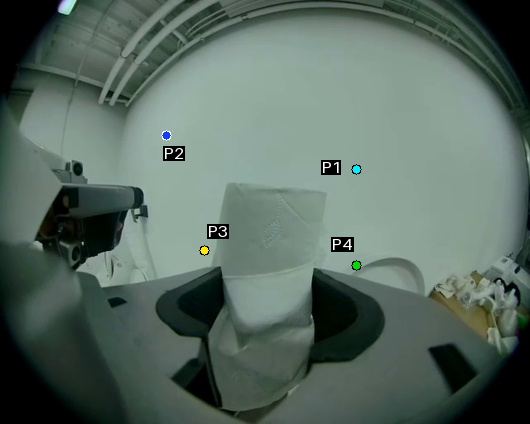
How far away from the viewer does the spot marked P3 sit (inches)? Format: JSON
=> {"answer_in": 24.5}
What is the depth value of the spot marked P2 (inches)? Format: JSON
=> {"answer_in": 25.7}
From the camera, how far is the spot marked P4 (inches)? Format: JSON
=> {"answer_in": 16.0}
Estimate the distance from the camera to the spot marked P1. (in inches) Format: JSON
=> {"answer_in": 15.1}
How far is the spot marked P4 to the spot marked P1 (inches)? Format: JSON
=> {"answer_in": 14.7}
